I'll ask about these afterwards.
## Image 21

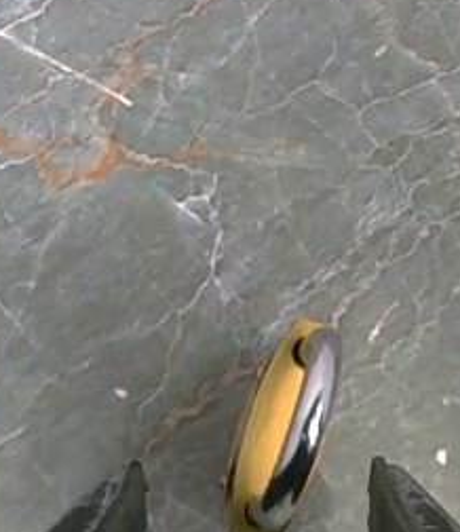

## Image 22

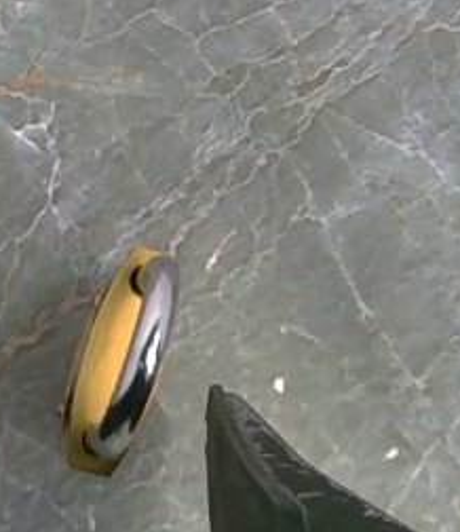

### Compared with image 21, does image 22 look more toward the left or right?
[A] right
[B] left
A

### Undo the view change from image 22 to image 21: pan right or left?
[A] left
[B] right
B

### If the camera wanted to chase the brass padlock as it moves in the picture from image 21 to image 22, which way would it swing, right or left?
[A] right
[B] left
B

